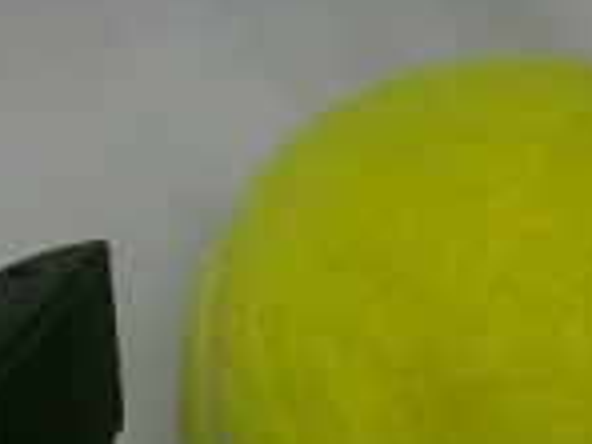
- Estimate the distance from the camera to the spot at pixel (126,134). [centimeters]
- Estimated at 14.1 cm.
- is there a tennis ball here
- Yes.
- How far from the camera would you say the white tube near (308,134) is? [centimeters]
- I can't answer that: there isn't a white tube in the photo.
